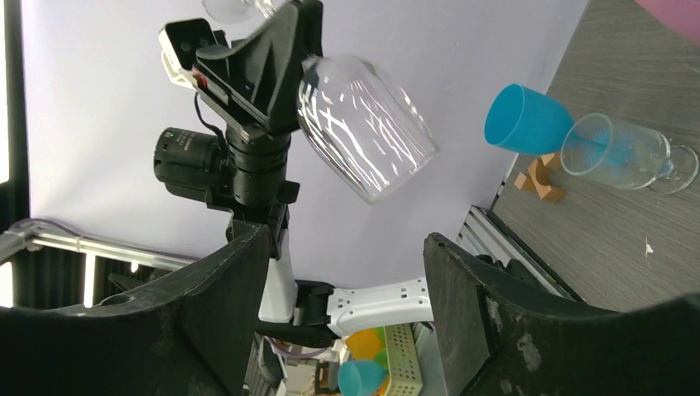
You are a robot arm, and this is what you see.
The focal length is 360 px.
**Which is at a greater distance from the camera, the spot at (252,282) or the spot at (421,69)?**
The spot at (421,69)

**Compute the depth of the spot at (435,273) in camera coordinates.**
12.8 cm

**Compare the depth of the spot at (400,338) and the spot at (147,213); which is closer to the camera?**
The spot at (147,213)

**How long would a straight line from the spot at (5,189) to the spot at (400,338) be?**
245.1 cm

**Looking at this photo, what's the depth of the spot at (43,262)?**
238.4 cm

